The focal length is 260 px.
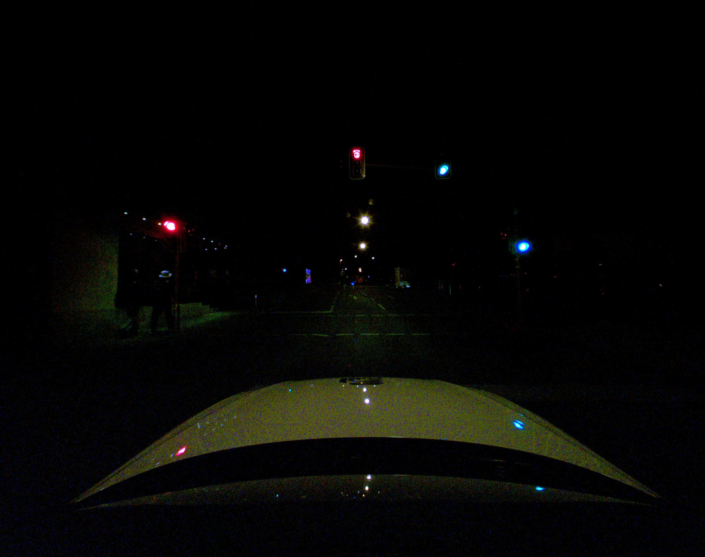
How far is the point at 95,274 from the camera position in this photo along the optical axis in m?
6.74

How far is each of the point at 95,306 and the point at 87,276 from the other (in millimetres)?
772

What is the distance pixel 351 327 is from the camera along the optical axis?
834cm

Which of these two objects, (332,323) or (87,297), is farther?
(332,323)

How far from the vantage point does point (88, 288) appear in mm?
6550

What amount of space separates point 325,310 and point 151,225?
773 centimetres

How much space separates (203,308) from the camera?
11.6 meters

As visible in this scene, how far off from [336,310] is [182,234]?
24.3ft

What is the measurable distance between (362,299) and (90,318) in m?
15.9

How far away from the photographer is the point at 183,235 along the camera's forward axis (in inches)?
303

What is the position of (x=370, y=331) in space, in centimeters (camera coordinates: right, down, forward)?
(38, 159, 782)

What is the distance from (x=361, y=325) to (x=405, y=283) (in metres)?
23.5

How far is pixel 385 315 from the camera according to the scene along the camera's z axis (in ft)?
36.7

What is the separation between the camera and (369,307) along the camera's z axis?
14.7 m

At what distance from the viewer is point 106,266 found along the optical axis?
7.04 metres

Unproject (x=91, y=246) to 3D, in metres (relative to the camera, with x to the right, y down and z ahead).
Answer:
(-6.74, -0.76, 6.69)

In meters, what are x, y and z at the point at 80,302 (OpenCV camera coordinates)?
(-6.69, 0.60, 6.36)

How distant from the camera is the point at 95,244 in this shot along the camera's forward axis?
6.75 metres

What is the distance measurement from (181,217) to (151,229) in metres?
1.00

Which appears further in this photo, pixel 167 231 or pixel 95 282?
pixel 167 231
